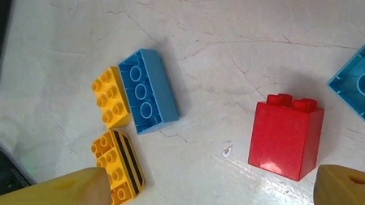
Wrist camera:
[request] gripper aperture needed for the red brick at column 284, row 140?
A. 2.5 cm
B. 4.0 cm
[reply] B
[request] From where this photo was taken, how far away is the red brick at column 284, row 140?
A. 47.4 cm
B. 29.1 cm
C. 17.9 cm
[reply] C
